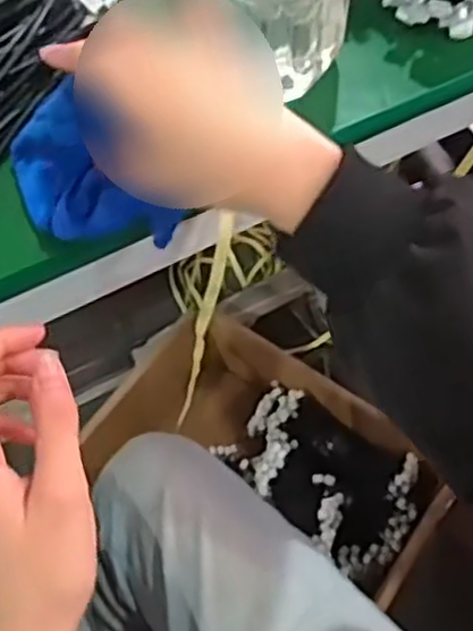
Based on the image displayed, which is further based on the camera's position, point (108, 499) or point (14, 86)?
point (108, 499)

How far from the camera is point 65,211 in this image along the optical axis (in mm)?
395

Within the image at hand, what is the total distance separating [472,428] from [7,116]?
31.2 centimetres

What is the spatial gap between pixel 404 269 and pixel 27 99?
25.9cm

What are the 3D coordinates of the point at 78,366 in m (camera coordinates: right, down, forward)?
(-0.251, 0.080, 1.237)

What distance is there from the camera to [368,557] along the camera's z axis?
100.0cm

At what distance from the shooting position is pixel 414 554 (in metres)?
0.895

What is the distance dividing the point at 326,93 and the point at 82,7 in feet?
0.518

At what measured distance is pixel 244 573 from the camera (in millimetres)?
542

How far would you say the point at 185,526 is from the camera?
0.567 m

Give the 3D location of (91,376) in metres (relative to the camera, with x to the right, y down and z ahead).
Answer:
(-0.233, 0.097, 1.246)

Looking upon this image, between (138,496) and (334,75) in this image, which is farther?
(138,496)

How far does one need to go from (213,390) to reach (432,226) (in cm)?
88.1

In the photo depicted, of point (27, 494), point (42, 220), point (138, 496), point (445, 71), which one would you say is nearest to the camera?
point (27, 494)

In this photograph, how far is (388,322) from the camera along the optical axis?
329 mm

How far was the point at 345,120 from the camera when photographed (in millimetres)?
460

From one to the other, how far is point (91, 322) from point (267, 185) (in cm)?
93.0

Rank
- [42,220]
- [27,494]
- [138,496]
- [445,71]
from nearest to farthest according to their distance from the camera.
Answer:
1. [27,494]
2. [42,220]
3. [445,71]
4. [138,496]

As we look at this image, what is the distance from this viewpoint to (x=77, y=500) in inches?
11.49

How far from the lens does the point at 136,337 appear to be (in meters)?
1.277

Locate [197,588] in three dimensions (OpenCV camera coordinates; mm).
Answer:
(-27, 194, 553)

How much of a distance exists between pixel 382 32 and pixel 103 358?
85.8cm

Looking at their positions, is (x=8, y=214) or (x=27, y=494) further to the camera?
(x=8, y=214)
